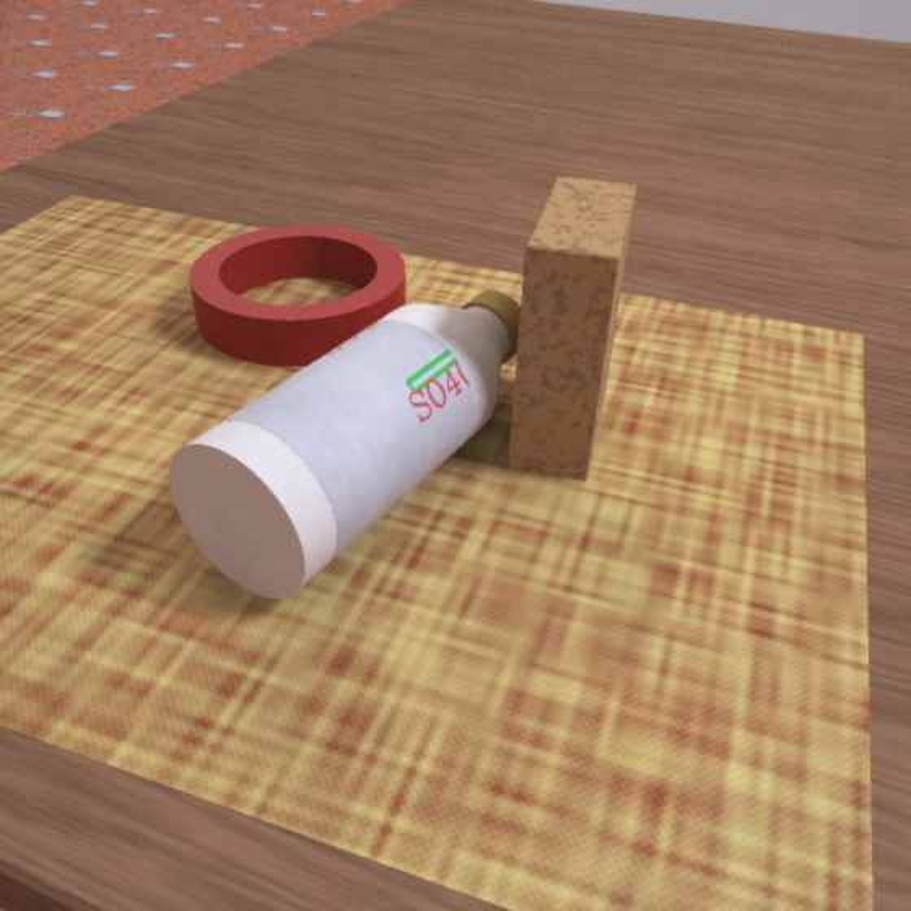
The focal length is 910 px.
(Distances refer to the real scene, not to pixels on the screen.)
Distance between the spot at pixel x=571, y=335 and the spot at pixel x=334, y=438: 9.2 cm
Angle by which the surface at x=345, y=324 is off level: 90 degrees
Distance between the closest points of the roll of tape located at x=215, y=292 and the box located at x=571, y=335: 7.6 cm
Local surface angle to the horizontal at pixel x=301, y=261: 90 degrees
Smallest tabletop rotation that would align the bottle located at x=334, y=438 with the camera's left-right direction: 57 degrees
